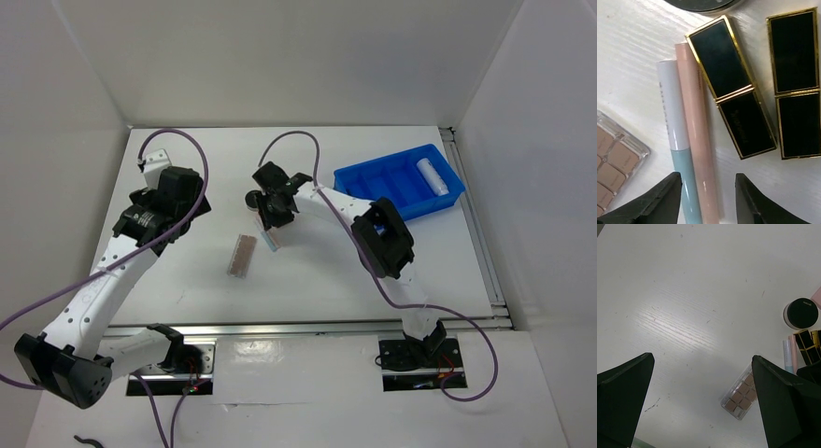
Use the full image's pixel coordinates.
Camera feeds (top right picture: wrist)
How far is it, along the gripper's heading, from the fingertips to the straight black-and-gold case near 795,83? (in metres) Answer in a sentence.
For the fingertips to be even with the straight black-and-gold case near 795,83, the arm must advance 0.02 m.
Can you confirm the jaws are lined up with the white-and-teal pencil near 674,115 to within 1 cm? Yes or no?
No
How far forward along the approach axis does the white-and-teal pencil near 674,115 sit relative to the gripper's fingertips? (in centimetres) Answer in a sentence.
Ignoring sideways offset, the white-and-teal pencil near 674,115 is ahead of the fingertips along the approach axis by 4 cm.
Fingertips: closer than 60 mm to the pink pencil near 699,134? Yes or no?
Yes
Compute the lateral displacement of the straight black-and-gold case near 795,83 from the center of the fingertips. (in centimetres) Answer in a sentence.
Seen from the wrist camera, the straight black-and-gold case near 795,83 is offset from the fingertips by 4 cm right.
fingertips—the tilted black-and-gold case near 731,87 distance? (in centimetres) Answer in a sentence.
Right now, the tilted black-and-gold case near 731,87 is 5 cm from the gripper tips.
